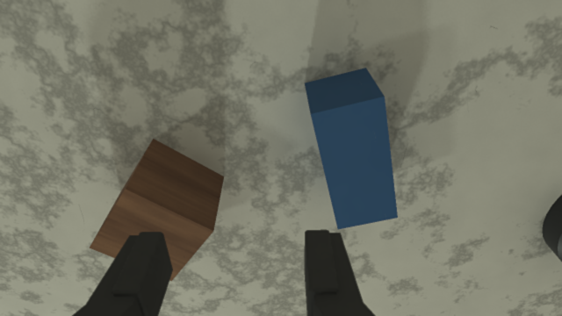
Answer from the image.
Straight-line distance, the block at (354, 147) to the cube at (164, 204)? About 9.9 cm
How far does the camera sit from the block at (354, 147)? About 17.6 cm
How far does the camera sit from the spot at (286, 42)? About 18.6 cm
Work out which of the cube at (164, 204) and the spot at (242, 148) is closer to the camera. The cube at (164, 204)
In this picture, how far from the camera is the spot at (238, 79)? About 19.7 cm
Can you tell how far the spot at (18, 178) is from the camera? About 22.9 cm
